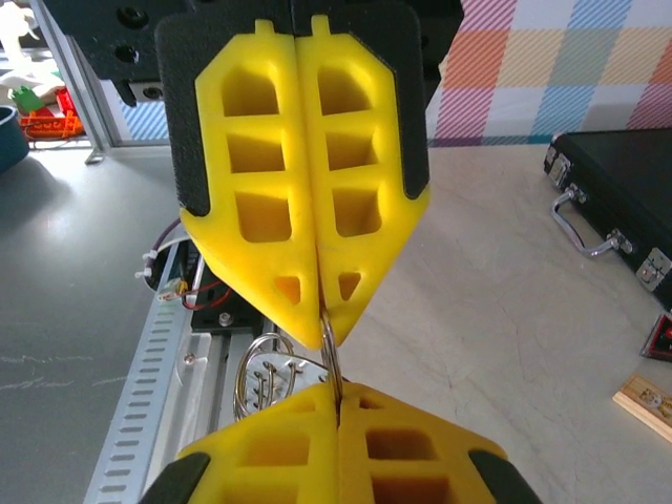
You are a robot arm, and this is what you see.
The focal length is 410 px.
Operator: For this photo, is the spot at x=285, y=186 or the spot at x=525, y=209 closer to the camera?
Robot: The spot at x=285, y=186.
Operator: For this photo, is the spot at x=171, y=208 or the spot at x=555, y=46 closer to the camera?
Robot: The spot at x=171, y=208.
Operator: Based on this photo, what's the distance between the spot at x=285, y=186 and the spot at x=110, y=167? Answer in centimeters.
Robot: 65.8 cm.
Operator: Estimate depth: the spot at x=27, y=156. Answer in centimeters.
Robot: 65.3 cm.
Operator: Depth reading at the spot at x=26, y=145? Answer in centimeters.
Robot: 63.3 cm.
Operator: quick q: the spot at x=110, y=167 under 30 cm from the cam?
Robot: No.
